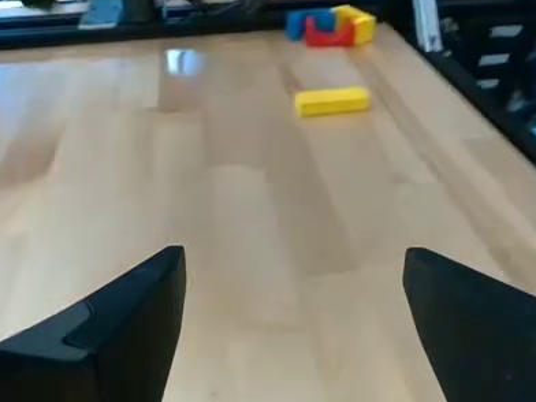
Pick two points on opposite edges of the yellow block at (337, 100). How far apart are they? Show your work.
Physical span ≈ 7.7 cm
Endpoints: (295, 104), (369, 98)
Span in pixels = √((369 - 295)² + (104 - 98)²) = 74 px
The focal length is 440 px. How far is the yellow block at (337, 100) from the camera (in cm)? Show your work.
Distance = focal length × physical span / span in pixels = 440 × 7.7 / 74 = 45.8 cm
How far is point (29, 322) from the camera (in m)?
0.275
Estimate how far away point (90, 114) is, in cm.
46.1
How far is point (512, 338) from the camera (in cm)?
6.8
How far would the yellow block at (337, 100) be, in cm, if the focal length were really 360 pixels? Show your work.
Distance = focal length × physical span / span in pixels = 360 × 7.7 / 74 = 37.5 cm
